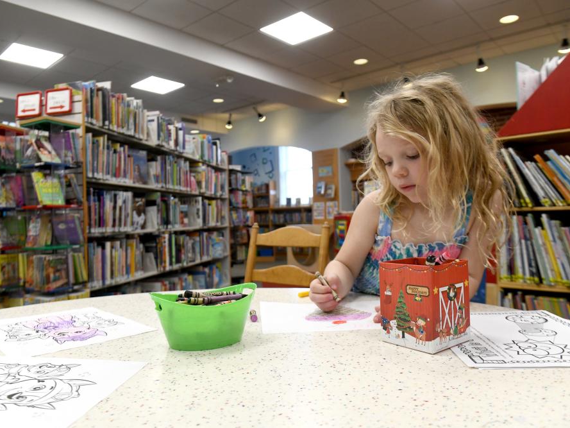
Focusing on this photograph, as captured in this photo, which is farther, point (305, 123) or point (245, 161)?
point (245, 161)

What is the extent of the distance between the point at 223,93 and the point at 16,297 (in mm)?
4987

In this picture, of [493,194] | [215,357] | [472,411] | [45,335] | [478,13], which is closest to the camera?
[472,411]

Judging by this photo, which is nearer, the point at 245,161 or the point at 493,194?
the point at 493,194

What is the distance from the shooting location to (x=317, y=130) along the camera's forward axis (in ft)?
25.4

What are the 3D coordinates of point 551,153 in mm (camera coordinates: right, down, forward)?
(1340, -307, 2018)

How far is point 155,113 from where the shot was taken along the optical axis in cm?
356

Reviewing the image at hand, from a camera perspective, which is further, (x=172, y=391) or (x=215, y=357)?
(x=215, y=357)

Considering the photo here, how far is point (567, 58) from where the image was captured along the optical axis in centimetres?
205

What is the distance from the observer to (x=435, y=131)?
969 millimetres

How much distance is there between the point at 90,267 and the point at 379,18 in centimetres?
395

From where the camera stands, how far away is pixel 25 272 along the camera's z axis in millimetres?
2564

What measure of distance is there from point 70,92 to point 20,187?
71cm

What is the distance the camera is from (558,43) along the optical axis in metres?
5.45

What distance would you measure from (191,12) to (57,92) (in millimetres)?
2149

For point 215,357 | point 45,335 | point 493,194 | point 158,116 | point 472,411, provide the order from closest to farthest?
point 472,411, point 215,357, point 45,335, point 493,194, point 158,116

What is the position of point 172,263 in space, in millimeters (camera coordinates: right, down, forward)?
(-1105, 486, 3870)

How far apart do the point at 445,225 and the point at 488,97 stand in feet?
18.6

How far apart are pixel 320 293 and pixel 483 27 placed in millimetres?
5171

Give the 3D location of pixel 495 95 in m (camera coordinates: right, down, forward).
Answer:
(3.07, -1.72, 5.82)

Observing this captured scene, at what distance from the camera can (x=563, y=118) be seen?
205cm

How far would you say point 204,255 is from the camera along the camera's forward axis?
4.64 m

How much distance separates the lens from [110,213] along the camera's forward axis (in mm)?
2958
